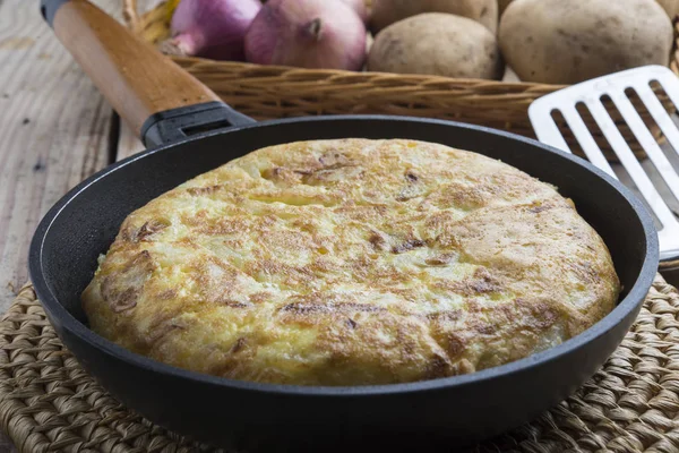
What's the camera depth reading for the pan rim at (345, 391)? (in millimetres) No need to be exact. Tell me briefly. Roughly 413 mm from the viewpoint.
Figure out the length of the pan rim at (345, 391). (in millimetres) No need to be exact. Tell me briefly. Maybe 221 mm.
